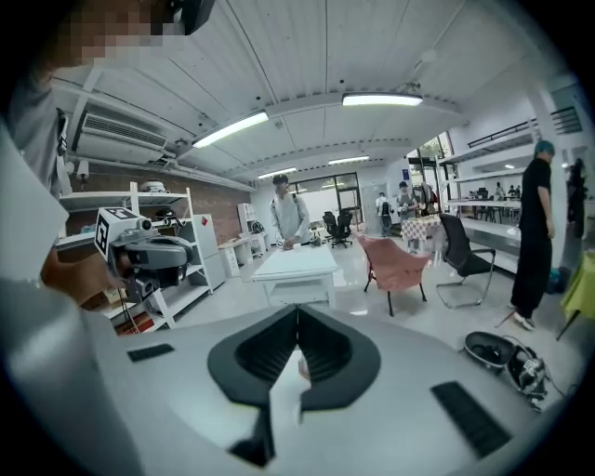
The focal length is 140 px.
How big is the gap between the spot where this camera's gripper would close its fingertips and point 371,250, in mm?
1352

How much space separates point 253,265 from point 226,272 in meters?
0.786

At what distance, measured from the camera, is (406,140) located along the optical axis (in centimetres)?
287.5

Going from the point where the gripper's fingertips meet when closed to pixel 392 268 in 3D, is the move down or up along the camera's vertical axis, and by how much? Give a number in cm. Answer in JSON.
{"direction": "down", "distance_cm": 24.1}

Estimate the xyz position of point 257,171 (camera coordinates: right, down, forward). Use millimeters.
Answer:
(-1216, -1982, 3962)

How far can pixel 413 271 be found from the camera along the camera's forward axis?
1131 millimetres

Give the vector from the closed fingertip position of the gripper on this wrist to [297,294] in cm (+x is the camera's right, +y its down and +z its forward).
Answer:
(0.0, 39.0, 92.4)

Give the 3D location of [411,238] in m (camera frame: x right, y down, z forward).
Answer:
(2.005, 0.034, 2.089)

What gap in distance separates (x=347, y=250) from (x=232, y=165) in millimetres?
3934

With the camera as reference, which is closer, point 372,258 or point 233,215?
point 372,258

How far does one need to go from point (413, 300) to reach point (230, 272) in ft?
11.452

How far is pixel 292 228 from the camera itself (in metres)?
1.615

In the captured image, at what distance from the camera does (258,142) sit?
2.646 meters

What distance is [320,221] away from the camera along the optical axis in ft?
16.192

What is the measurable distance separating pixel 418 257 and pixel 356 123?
9.118ft

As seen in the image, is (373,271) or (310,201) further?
(310,201)

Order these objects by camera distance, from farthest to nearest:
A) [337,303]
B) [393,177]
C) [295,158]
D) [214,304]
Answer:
[393,177] > [295,158] > [214,304] > [337,303]

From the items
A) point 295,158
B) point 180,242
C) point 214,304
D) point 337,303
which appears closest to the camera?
point 180,242

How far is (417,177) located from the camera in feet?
15.138

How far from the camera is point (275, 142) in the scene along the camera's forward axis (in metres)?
2.797

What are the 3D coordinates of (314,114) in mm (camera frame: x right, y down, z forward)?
(289, -2112, 1974)

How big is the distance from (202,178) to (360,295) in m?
3.966

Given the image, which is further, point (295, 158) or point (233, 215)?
point (233, 215)

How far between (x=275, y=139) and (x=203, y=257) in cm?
280.5

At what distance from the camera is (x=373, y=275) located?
1.500 meters

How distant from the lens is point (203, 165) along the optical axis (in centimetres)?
296.3

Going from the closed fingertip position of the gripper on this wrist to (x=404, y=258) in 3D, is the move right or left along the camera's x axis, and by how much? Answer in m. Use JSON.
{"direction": "right", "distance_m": 0.962}
